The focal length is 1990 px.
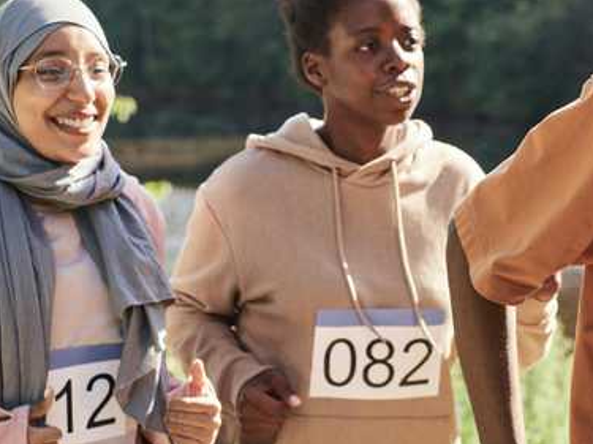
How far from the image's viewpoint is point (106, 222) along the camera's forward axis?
339 centimetres

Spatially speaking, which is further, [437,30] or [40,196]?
[437,30]

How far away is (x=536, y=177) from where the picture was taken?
2.91 meters

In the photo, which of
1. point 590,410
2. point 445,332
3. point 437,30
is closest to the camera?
point 590,410

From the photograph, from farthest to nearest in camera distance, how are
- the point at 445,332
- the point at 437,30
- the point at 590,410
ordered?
the point at 437,30 > the point at 445,332 > the point at 590,410

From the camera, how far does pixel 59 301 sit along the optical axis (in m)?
3.33

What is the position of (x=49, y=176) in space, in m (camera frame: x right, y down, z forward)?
(-0.41, -0.08, 3.32)

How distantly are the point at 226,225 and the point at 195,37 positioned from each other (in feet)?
196

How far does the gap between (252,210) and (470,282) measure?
92 centimetres

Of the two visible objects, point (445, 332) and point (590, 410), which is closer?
point (590, 410)

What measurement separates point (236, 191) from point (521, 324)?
2.05 feet

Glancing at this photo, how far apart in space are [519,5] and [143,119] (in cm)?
1414

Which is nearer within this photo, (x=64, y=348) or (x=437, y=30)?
(x=64, y=348)

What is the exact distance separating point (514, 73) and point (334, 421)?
151ft

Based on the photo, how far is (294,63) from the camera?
13.6 ft

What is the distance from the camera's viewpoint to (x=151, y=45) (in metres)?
66.0

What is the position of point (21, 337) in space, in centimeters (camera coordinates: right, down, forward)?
(-44, 19, 323)

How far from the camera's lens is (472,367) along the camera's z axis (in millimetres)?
3078

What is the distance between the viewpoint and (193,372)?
11.2 feet

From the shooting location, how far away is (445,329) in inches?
151

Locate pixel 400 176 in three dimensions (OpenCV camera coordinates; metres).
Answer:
(0.21, -0.09, 3.93)

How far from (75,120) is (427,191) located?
0.87 metres

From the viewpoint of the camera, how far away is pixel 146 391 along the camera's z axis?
3291 mm
